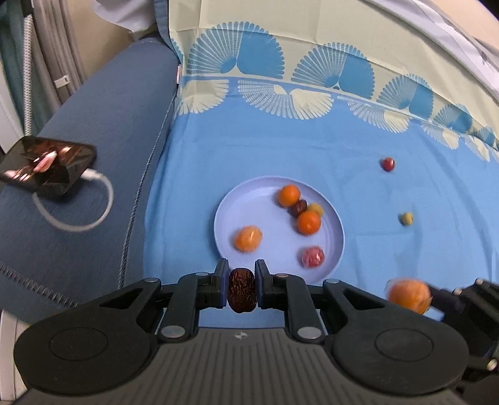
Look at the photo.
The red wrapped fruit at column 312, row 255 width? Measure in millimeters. 35
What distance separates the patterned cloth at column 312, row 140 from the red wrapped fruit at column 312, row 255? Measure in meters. 0.291
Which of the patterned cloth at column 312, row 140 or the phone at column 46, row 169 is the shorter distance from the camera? phone
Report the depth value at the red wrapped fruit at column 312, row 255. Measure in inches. 12.1
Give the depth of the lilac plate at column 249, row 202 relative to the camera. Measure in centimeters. 37.3
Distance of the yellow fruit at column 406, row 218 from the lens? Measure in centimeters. 36.6
